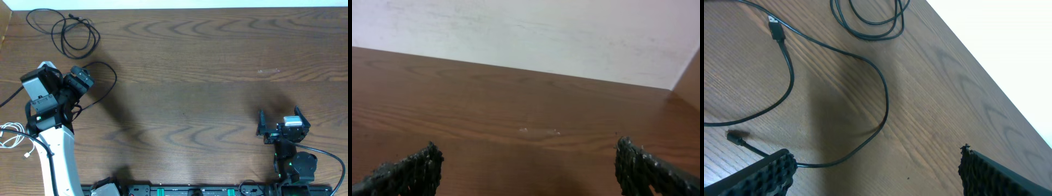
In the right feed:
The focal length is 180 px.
**Tell me how far into the scene the black plug at column 774, row 27 sits, measured from the camera. Report lengths in mm. Return JSON.**
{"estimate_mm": 270}

**Does the camera see the surface at column 934, row 90 from a shorter distance than the surface at column 735, row 182? Return JSON.**
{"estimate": false}

**Which is the more distant of the surface at column 971, row 24 and the surface at column 879, row 29? Return JSON.**
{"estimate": "surface at column 971, row 24"}

